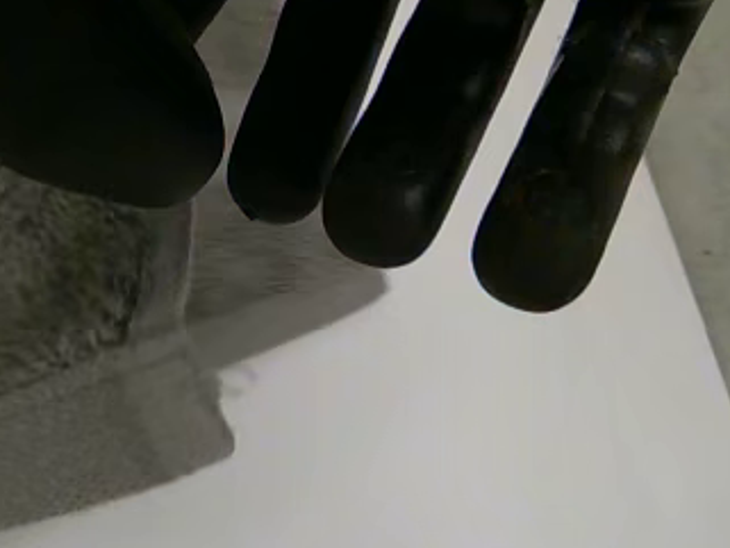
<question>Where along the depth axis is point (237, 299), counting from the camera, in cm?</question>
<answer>Around 33.7 cm.</answer>
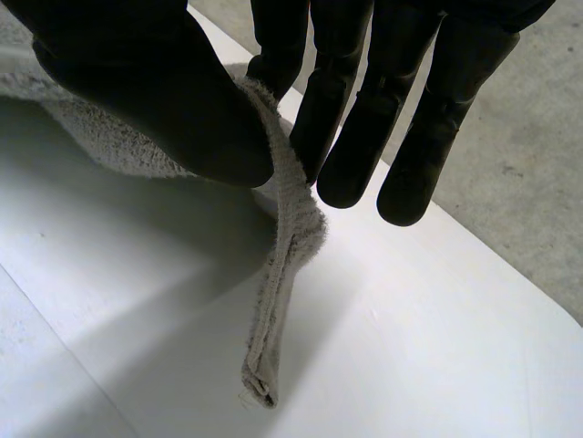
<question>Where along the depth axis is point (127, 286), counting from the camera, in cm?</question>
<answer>Around 18.7 cm.</answer>
